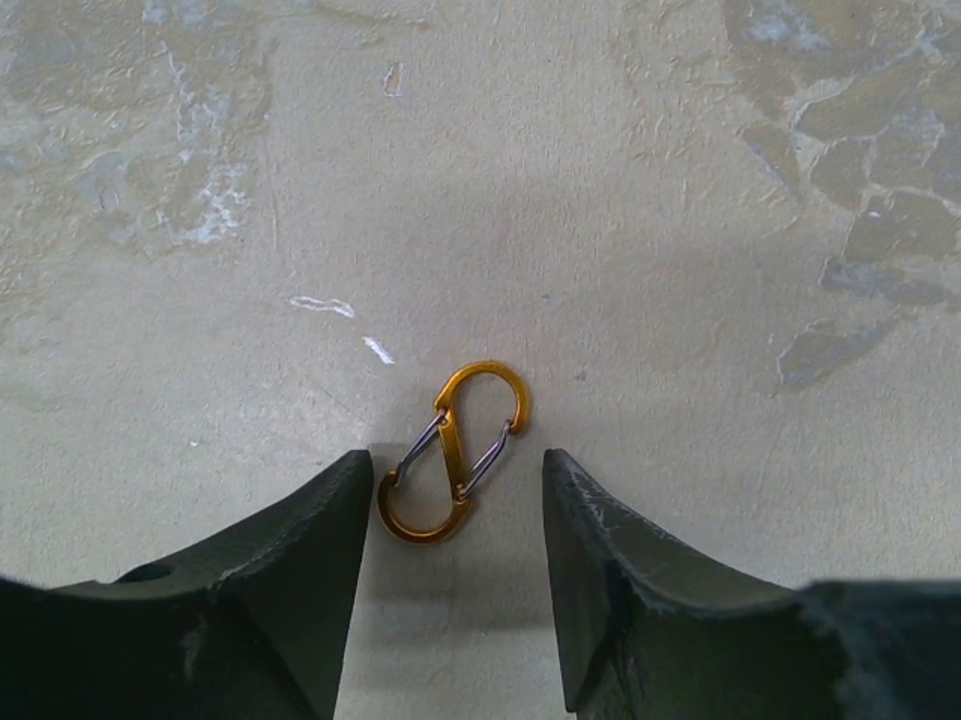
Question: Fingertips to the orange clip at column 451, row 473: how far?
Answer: It's 0.5 centimeters.

